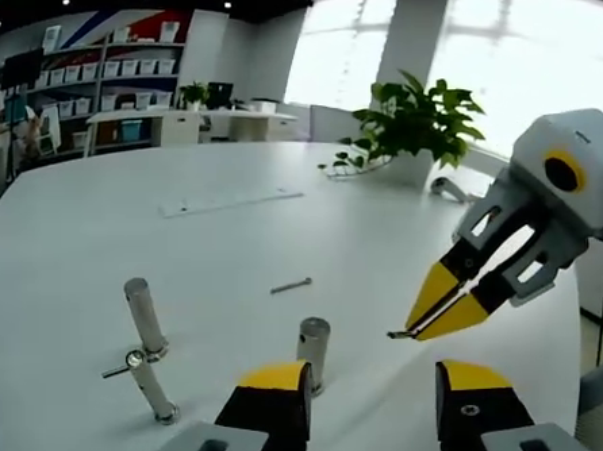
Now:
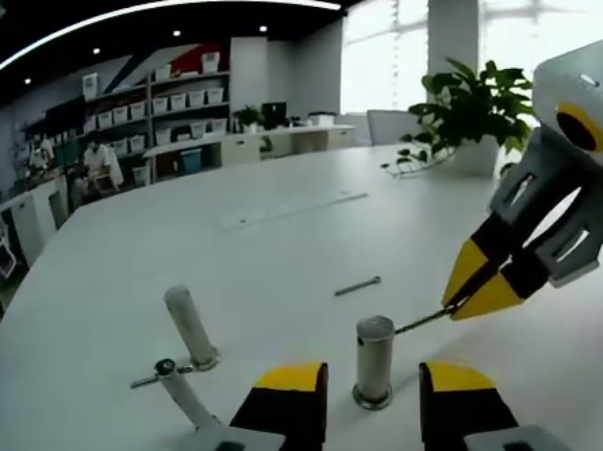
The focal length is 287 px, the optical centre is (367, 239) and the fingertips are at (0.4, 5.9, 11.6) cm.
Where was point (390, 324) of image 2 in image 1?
[326, 325]
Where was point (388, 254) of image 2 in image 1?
[320, 257]
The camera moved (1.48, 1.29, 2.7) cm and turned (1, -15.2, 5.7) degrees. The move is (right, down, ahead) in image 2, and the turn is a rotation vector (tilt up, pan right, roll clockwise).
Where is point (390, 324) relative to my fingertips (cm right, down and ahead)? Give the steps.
In image 1: (326, 325)
Lens distortion: too large to triangulate
Estimated depth ≈ 14.4 cm
Right of the camera = (x - centre x) * depth / focal length = (390 - 367) * 14.4 / 287 = 1.2 cm
Down from the camera = (y - centre y) * depth / focal length = (324 - 239) * 14.4 / 287 = 4.3 cm
From the fingertips = (right, down, depth) - fingertips = (1.2, 4.3, 14.4) - (0.4, 5.9, 11.6) = (0.8, -1.6, 2.8) cm
Would closing now pinch that exact spot? no
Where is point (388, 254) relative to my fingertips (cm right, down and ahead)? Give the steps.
In image 1: (320, 257)
Lens distortion: too large to triangulate
Estimated depth ≈ 34.9 cm
Right of the camera = (x - centre x) * depth / focal length = (388 - 367) * 34.9 / 287 = 2.6 cm
Down from the camera = (y - centre y) * depth / focal length = (254 - 239) * 34.9 / 287 = 1.8 cm
From the fingertips = (right, down, depth) - fingertips = (2.6, 1.8, 34.9) - (0.4, 5.9, 11.6) = (2.2, -4.1, 23.3) cm
Would closing now pinch that exact spot? no
